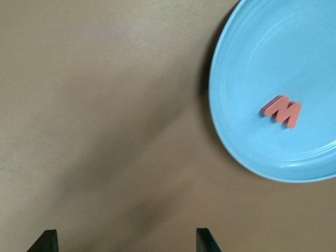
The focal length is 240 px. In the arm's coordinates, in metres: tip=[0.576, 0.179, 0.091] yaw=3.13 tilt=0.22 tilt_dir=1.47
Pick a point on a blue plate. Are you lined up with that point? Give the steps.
Blue plate: pixel (263, 55)
Going straight down, the gripper lands at: (133, 173)
Offset right in the picture ≈ 0.121 m
Offset up in the picture ≈ 0.117 m
Picture right, in the arm's axes = (cos(yaw), sin(yaw)) = (cos(3.13), sin(3.13)) = (-1.000, 0.012)
Picture up, in the arm's axes = (-sin(yaw), cos(yaw)) = (-0.012, -1.000)
Move = offset right · picture right + offset up · picture up = 0.121 · (-1.000, 0.012) + 0.117 · (-0.012, -1.000) = (-0.122, -0.116) m
Goal = tip + move = (0.576, 0.179) + (-0.122, -0.116) = (0.454, 0.063) m
Length of the move = √((-0.122)² + (-0.116)²) = 0.168 m
Lined up (within 0.02 m)? 0.168 ≥ 0.02, so no
